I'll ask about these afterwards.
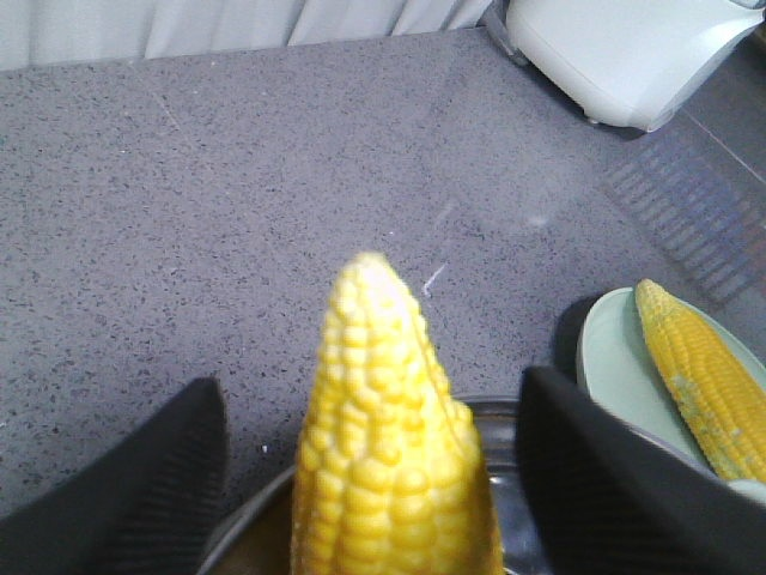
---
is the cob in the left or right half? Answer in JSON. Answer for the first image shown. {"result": "right"}
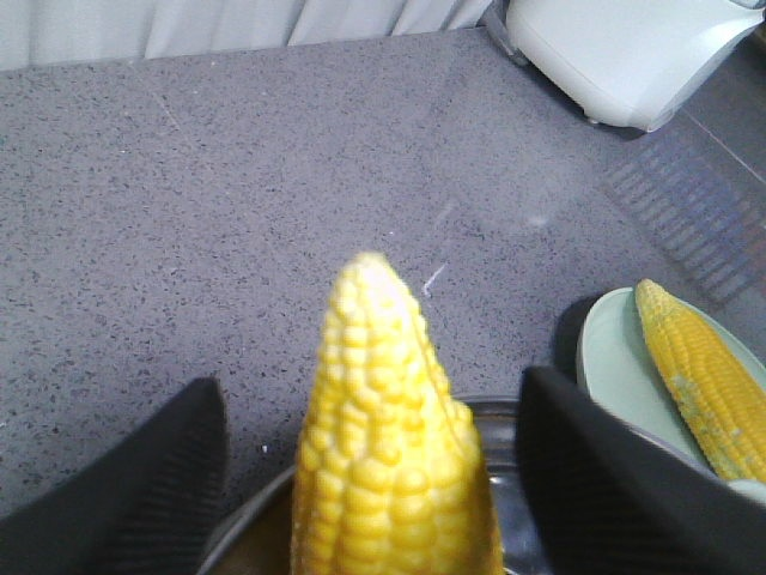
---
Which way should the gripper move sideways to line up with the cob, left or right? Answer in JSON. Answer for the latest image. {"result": "right"}
